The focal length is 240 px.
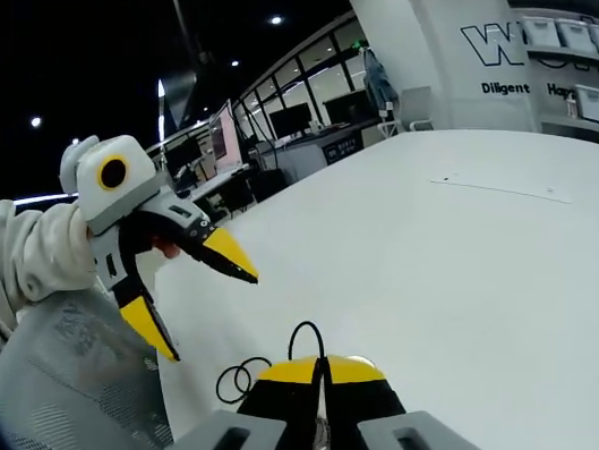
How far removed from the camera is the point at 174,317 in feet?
1.117

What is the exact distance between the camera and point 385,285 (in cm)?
24.3

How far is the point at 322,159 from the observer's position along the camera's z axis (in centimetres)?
221.8

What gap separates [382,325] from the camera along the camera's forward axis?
19.7 cm

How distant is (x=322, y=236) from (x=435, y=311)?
23.8 cm

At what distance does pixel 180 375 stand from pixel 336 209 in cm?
39.8

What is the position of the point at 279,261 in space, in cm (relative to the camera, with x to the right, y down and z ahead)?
(-3.3, 5.8, 37.9)

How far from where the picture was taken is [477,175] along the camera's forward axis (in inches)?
15.19

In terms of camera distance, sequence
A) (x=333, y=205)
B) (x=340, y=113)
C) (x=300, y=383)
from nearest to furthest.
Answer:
(x=300, y=383) < (x=333, y=205) < (x=340, y=113)

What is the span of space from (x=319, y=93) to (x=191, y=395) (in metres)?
4.525

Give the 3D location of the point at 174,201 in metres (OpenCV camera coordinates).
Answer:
(-0.110, -0.023, 0.192)

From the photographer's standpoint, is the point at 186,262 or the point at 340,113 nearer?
the point at 186,262

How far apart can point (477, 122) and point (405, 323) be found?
1105 millimetres

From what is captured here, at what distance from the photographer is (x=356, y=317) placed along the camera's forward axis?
0.218 metres

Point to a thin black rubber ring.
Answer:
(304, 332)

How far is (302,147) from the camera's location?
231.4 centimetres

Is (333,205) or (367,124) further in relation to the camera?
(367,124)

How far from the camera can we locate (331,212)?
47.5 cm
